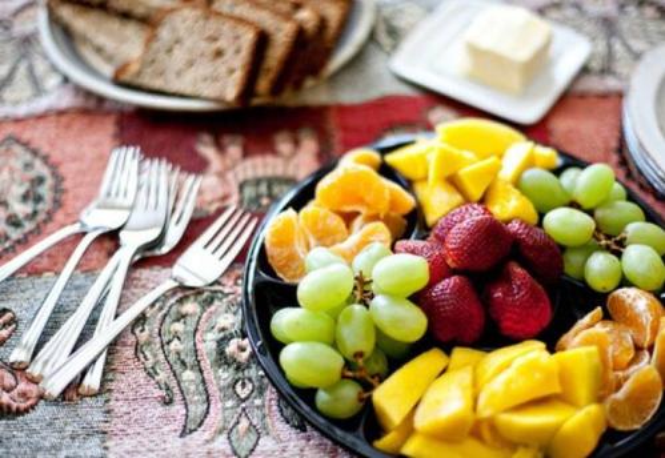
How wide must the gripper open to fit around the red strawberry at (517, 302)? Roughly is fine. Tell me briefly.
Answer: It measures about 39 millimetres.
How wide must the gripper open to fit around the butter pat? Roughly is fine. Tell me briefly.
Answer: It measures about 59 millimetres.
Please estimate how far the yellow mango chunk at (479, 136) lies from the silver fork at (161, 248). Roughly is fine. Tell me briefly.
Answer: Looks like 208 millimetres.
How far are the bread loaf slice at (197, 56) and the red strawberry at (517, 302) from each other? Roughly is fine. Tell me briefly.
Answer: About 330 millimetres.
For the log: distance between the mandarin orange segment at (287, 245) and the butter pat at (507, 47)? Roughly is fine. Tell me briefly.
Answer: I get 243 millimetres.
